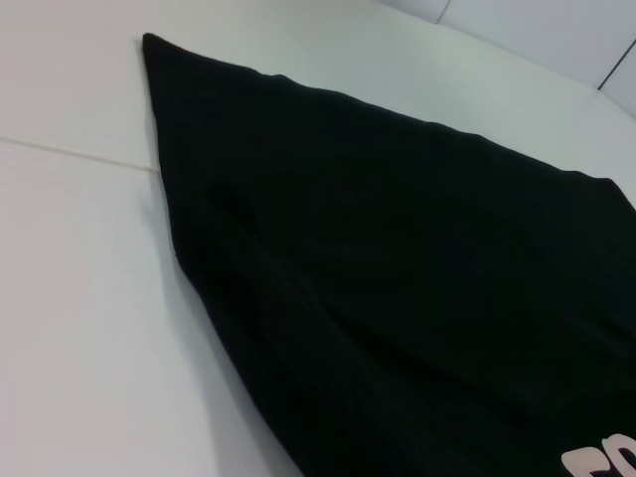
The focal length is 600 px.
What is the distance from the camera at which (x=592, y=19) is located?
1001 mm

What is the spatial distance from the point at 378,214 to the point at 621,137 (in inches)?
25.46

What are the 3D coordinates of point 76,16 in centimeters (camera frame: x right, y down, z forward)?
(-16.6, -15.9, 43.2)

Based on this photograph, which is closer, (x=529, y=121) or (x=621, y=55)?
(x=529, y=121)

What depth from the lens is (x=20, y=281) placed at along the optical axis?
241mm

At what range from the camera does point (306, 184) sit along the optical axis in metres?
0.392

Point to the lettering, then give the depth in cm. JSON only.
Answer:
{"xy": [601, 461], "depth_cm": 31.1}

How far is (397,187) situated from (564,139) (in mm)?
404

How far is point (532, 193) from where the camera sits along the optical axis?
0.559 metres

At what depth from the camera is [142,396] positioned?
22.5 centimetres

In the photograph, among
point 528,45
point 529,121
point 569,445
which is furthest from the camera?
point 528,45

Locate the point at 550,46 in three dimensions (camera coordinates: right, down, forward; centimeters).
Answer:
(39.7, -32.6, 101.8)

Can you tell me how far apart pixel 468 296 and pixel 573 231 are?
8.33 inches

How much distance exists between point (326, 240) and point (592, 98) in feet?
2.774

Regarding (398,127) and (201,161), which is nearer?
(201,161)

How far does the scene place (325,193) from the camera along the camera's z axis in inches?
15.56

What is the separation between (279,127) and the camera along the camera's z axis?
1.430 feet

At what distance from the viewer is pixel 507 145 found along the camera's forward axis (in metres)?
0.637
